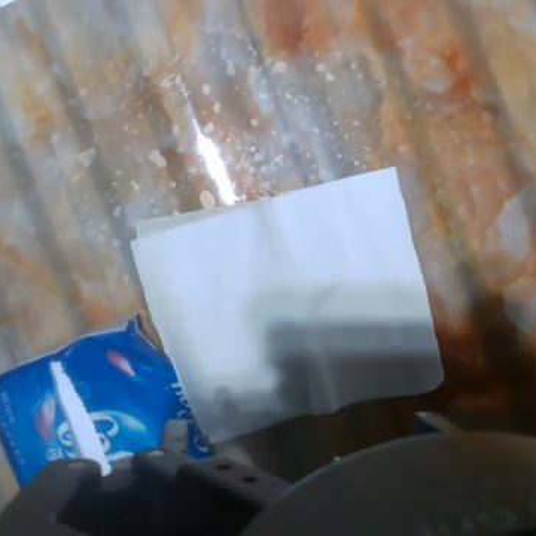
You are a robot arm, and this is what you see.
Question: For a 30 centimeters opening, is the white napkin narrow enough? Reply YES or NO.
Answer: YES.

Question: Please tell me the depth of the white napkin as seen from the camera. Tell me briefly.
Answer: Looks like 40.3 centimeters.

